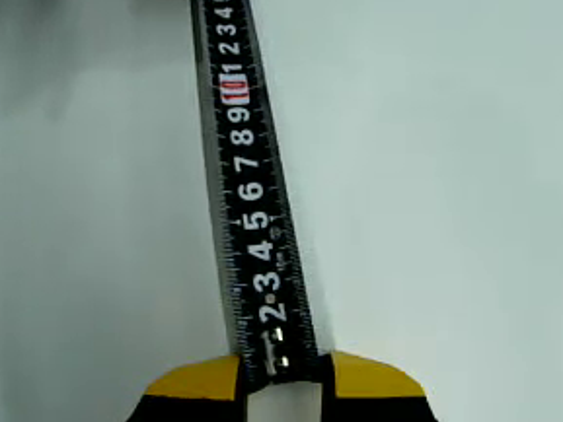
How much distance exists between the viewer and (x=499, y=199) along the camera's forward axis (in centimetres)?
14.7

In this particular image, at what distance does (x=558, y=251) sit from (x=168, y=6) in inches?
8.03

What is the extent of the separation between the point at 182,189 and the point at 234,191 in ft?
0.096

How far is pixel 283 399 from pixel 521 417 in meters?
0.093

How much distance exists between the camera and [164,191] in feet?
0.489

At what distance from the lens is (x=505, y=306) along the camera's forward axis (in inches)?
5.42

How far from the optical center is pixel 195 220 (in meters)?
0.146

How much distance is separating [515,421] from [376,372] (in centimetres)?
8.5

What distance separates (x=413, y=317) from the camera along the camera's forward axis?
0.138 meters

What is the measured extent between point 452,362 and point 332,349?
0.045 m

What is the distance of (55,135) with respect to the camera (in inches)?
6.10

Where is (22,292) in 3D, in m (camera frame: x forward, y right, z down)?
(0.139, -0.102, 0.036)

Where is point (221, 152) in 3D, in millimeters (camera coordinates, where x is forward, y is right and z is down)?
(133, -20, -19)

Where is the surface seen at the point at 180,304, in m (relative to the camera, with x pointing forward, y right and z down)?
(0.140, -0.035, 0.033)

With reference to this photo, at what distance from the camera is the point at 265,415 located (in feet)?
0.426

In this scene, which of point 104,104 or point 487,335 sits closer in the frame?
point 487,335

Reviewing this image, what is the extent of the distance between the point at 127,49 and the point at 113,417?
0.499 feet

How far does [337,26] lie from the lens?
0.166 m

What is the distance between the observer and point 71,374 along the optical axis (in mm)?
133

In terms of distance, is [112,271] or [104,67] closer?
[112,271]
